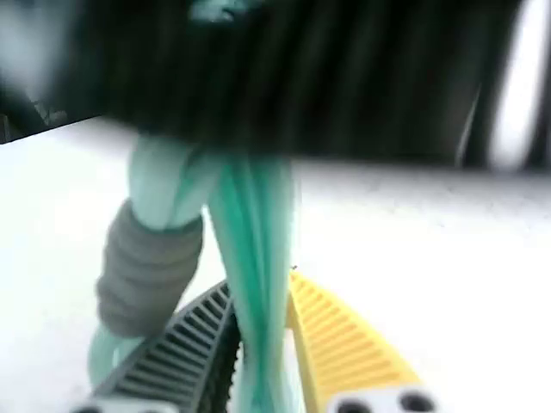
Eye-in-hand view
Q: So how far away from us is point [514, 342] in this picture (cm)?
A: I'd say 24.4 centimetres.
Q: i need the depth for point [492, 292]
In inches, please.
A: 10.6 inches from the camera.
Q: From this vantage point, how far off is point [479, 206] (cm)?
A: About 32.4 centimetres.
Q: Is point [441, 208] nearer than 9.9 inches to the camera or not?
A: no
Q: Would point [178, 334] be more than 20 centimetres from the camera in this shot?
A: no
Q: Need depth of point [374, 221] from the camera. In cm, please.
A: Maybe 32.2 centimetres.
